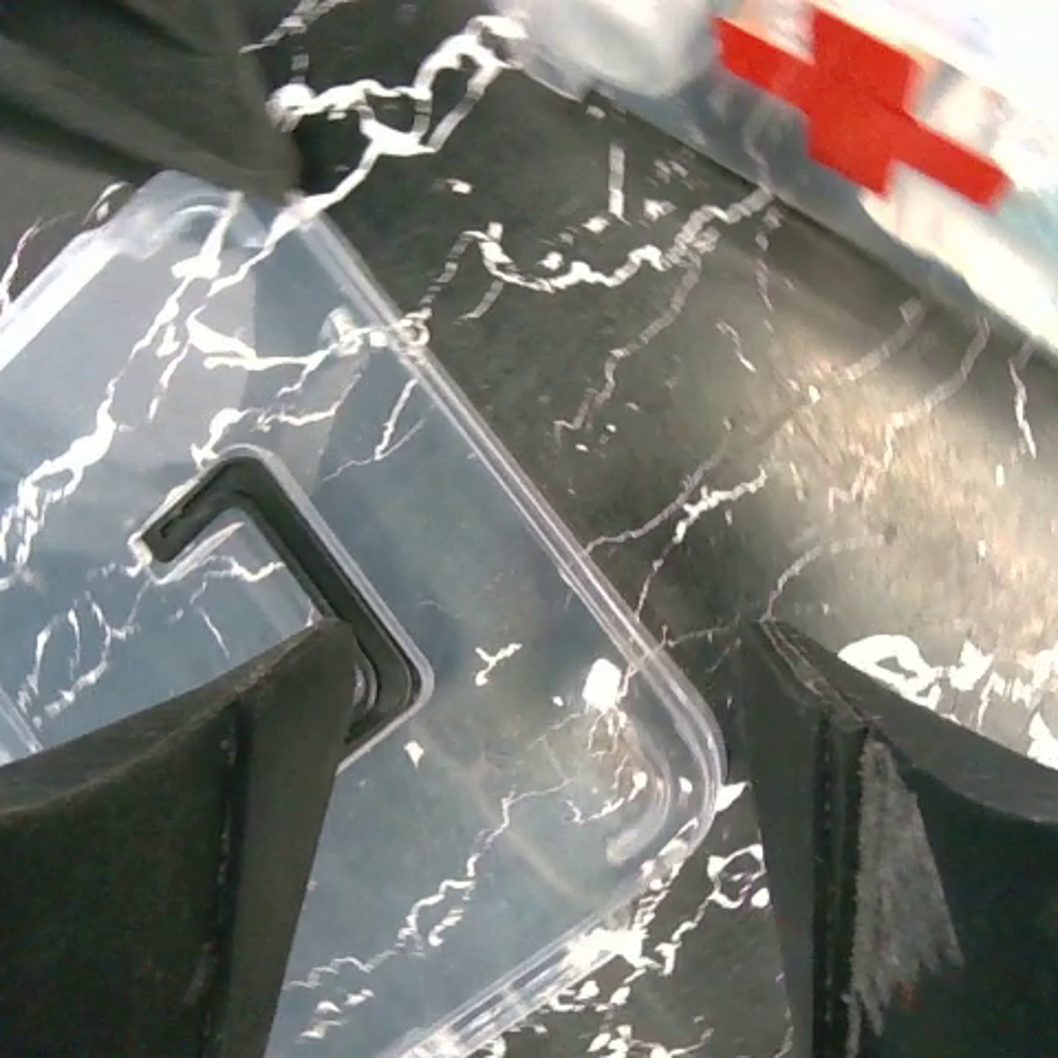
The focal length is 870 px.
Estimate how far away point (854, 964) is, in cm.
9.5
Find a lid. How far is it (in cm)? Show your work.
Position in the image: (201, 446)
Endpoints: (16, 303), (539, 1002)
Size in the image = √((539 − 16)² + (1002 − 303)²) = 873 px
Physical size ≈ 24.9 cm
Depth = focal length × physical size / size in the image = 870 × 24.9 / 873 = 24.8 cm
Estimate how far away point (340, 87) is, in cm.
23.1
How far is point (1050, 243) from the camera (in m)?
0.164
